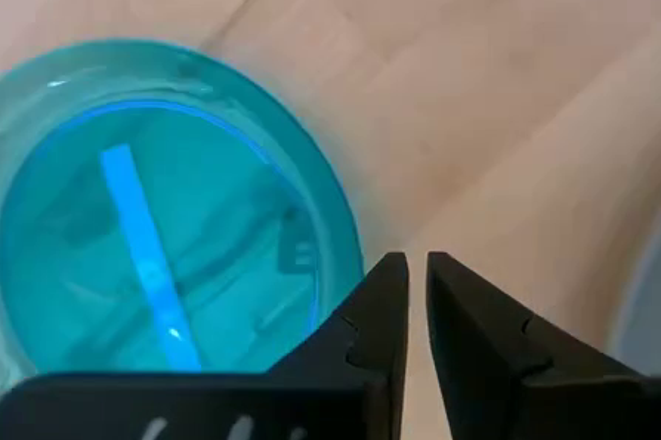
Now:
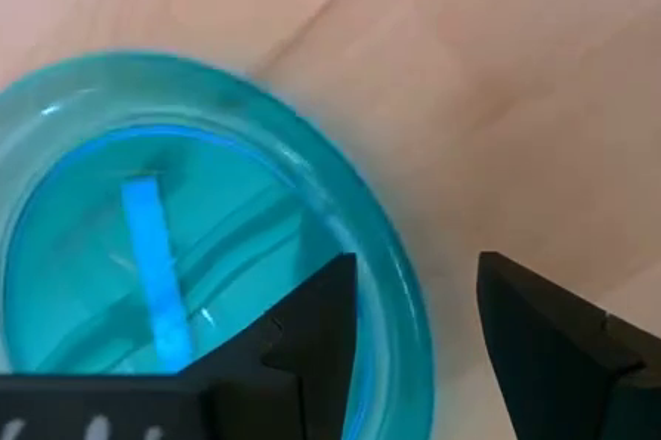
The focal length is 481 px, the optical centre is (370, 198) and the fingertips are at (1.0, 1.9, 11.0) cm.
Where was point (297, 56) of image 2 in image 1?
[234, 34]
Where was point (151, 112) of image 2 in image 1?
[124, 87]
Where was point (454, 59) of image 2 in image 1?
[354, 24]
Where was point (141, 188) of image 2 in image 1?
[117, 156]
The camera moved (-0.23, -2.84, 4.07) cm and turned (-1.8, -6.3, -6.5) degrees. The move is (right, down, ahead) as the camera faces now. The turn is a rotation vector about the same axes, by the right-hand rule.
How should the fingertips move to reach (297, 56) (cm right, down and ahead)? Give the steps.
In image 1: (234, 34)
Lens distortion: small
Corrected for the turn = (234, 34) rotated by (1.8, 6.3, 6.5) degrees = (308, 10)
Parallax in y = 10 - 56 = -46 px
Pixels from centre = 10 - 198 = -188 px
Depth = (focal length * move down - pixels from centre * move ahead) / parallax = (481 * (-2.84) - (-188) * 4.07) / (-46) = (-1366.04 - (-765.16)) / (-46) = -600.88 / (-46) = 13.1 cm
Right of the camera = (x - centre x) * depth / focal length = (297 - 370) * 13.1 / 481 = -2.0 cm
Down from the camera = (y - centre y) * depth / focal length = (56 - 198) * 13.1 / 481 = -3.9 cm
From the fingertips = (right, down, depth) - fingertips = (-2.0, -3.9, 13.1) - (1.0, 1.9, 11.0) = (-3.0, -5.8, 2.1) cm
Would the fingertips close on that exact spot? no
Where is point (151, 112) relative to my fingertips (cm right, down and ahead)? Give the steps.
In image 1: (124, 87)
Lens distortion: small
Corrected for the turn = (124, 87) rotated by (1.8, 6.3, 6.5) degrees = (200, 53)
Parallax in y = 53 - 112 = -59 px
Pixels from centre = 53 - 198 = -145 px
Depth = (focal length * move down - pixels from centre * move ahead) / parallax = (481 * (-2.84) - (-145) * 4.07) / (-59) = (-1366.04 - (-590.15)) / (-59) = -775.89 / (-59) = 13.2 cm
Right of the camera = (x - centre x) * depth / focal length = (151 - 370) * 13.2 / 481 = -6.0 cm
Down from the camera = (y - centre y) * depth / focal length = (112 - 198) * 13.2 / 481 = -2.4 cm
From the fingertips = (right, down, depth) - fingertips = (-6.0, -2.4, 13.2) - (1.0, 1.9, 11.0) = (-7.0, -4.3, 2.2) cm
Would the fingertips close on that exact spot? no
